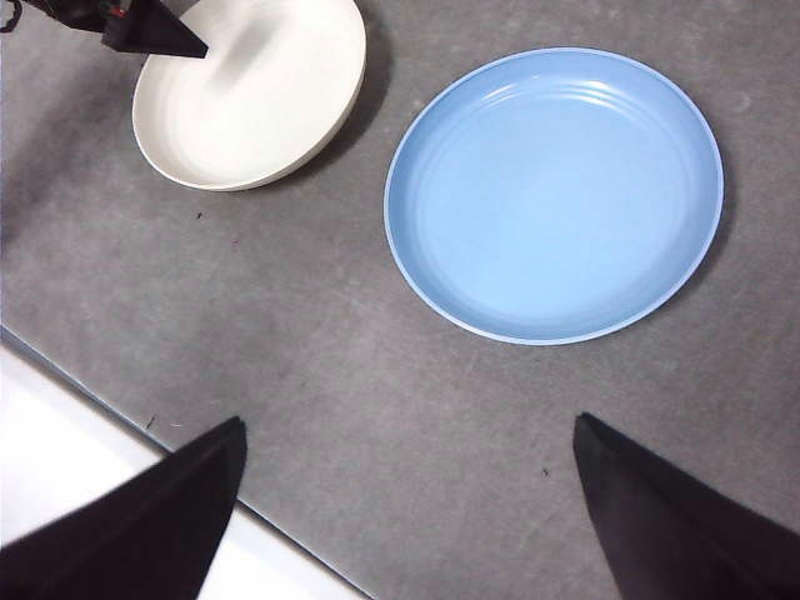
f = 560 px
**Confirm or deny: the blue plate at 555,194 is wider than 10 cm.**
Yep

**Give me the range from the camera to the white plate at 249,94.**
45.6 cm

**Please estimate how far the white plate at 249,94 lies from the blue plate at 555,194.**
26.0 cm

